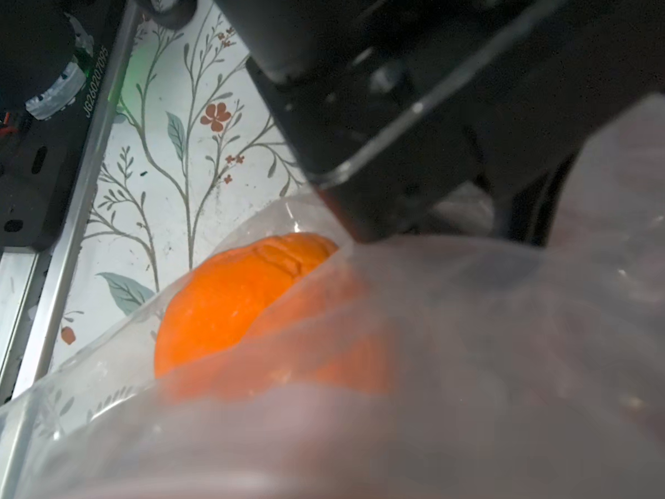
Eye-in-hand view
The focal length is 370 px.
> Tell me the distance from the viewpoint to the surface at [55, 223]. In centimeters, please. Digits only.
16
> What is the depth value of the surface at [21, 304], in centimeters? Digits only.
15
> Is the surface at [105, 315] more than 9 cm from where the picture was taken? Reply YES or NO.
YES
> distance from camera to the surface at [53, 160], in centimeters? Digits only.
17
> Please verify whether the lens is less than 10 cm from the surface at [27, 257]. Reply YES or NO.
NO
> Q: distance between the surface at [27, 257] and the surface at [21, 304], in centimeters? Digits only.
2
